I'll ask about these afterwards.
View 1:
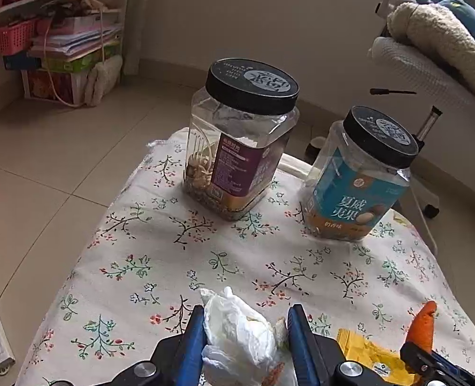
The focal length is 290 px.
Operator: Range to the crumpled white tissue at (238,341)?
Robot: Approximately 3.7 inches.
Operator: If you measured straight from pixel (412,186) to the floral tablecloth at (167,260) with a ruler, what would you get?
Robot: Approximately 33.6 inches.
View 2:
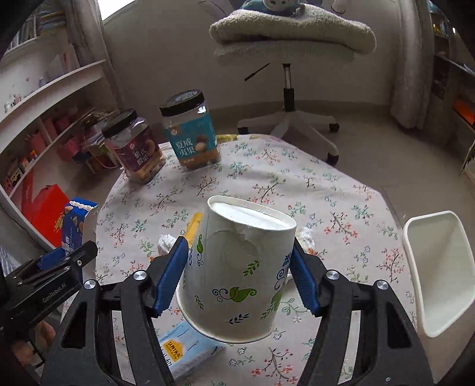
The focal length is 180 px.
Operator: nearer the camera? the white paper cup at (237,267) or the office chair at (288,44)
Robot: The white paper cup.
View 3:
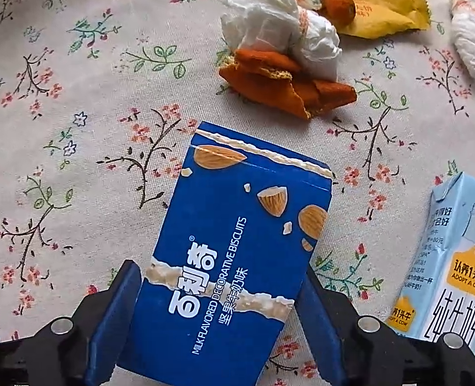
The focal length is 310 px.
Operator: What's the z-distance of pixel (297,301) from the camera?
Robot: Approximately 4.3 inches.
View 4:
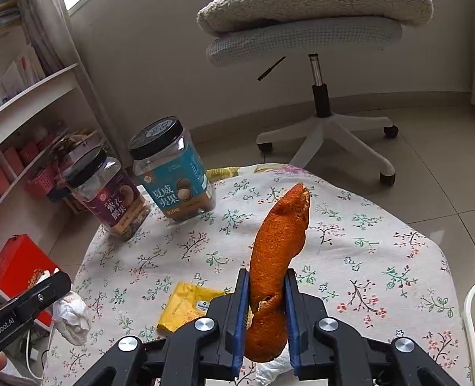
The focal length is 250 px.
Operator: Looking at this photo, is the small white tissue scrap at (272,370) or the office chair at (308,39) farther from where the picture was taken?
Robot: The office chair.
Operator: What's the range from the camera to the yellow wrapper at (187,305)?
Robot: Approximately 11.3 inches.
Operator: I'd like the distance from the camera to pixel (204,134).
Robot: Approximately 51.8 inches.
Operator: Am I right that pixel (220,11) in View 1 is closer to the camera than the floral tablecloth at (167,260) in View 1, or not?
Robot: No.
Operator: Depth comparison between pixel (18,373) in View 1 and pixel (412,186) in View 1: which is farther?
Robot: Pixel (412,186) in View 1.
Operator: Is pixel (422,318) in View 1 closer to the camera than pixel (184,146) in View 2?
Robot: Yes.
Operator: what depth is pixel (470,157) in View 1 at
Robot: Approximately 41.3 inches.
